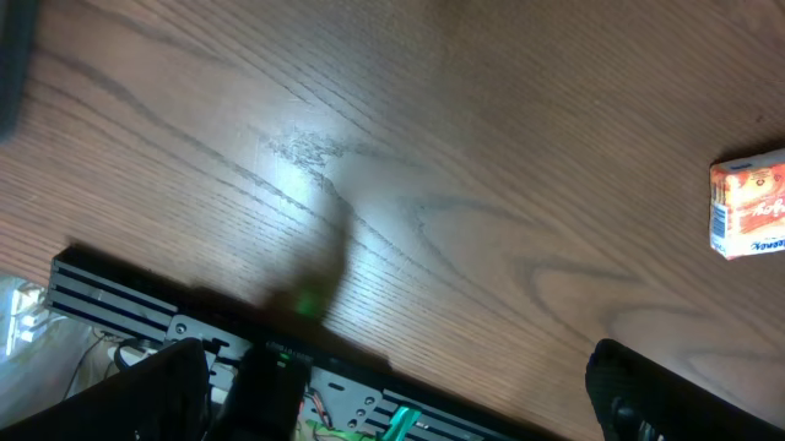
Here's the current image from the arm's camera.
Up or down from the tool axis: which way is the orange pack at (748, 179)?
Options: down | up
down
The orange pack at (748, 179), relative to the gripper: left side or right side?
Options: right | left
right
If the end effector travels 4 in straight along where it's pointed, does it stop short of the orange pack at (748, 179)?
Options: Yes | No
Yes
